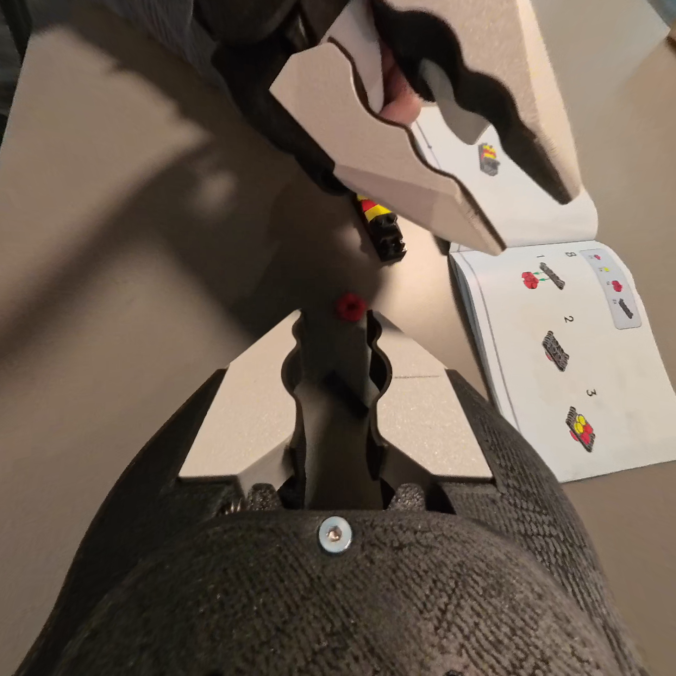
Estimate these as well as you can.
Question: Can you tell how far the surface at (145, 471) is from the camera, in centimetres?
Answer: Looks like 6.4 cm.

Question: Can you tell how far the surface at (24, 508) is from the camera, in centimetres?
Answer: Looks like 12.1 cm.

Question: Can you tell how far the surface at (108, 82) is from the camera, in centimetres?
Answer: Looks like 20.5 cm.

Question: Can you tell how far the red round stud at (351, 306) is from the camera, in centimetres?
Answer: Looks like 16.2 cm.

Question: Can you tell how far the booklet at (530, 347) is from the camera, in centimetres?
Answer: Looks like 15.8 cm.

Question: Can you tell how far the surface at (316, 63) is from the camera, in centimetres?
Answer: Looks like 9.8 cm.

